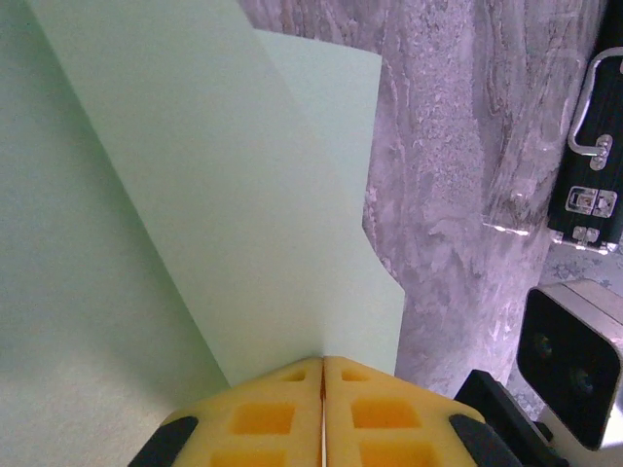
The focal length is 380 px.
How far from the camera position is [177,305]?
70 millimetres

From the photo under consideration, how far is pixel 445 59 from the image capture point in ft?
0.437

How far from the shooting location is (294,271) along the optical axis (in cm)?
8.3

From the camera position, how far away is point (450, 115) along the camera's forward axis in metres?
0.149

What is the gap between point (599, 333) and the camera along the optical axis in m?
0.112

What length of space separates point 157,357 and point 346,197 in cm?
5.6

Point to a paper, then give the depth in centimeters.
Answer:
(223,194), 6.7 centimeters

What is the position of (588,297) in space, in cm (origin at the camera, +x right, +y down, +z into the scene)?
(9.2, 2.1, 12.8)

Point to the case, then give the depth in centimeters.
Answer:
[594, 145], 39.3 centimeters

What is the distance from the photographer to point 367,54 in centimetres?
9.7

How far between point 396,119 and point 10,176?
0.099 metres

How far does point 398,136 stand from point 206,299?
81mm

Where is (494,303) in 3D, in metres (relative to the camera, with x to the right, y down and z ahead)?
(0.151, 0.059, 0.323)

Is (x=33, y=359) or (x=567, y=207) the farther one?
(x=567, y=207)

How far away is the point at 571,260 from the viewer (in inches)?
23.69

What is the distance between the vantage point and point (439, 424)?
6.0cm

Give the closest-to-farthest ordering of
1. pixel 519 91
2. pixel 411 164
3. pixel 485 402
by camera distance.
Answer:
pixel 411 164 → pixel 485 402 → pixel 519 91

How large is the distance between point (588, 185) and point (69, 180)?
475 millimetres

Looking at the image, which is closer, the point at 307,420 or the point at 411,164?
the point at 307,420
